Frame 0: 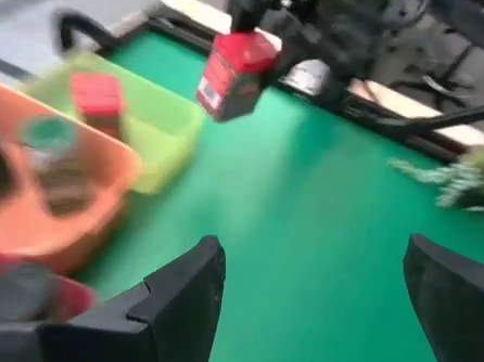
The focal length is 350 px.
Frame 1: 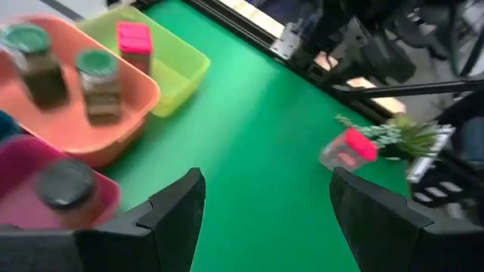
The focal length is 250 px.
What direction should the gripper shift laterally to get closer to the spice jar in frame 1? left
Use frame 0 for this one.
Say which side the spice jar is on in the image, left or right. left
